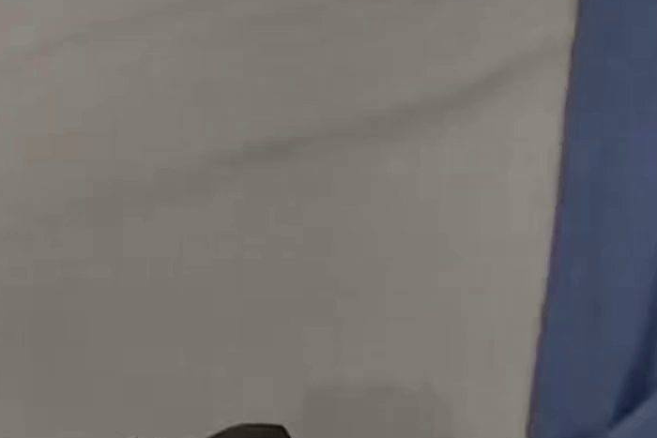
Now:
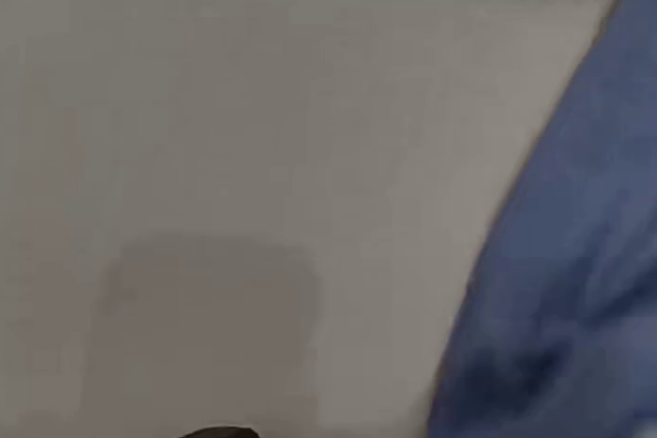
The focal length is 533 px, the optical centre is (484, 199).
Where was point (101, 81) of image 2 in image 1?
[81, 329]
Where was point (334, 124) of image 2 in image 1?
[235, 319]
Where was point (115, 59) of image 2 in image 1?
[87, 311]
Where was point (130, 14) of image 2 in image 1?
[90, 274]
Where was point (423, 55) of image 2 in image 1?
[297, 239]
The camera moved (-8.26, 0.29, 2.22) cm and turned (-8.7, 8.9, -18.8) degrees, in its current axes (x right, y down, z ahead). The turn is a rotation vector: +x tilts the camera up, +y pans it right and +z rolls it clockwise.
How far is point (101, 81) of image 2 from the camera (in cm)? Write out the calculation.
Same point in image 1: (81, 329)
Lens distortion: too large to triangulate
Estimated depth ≈ 12.2 cm
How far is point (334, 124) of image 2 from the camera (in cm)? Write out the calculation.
Same point in image 1: (235, 319)
Lens distortion: too large to triangulate
Estimated depth ≈ 14.5 cm
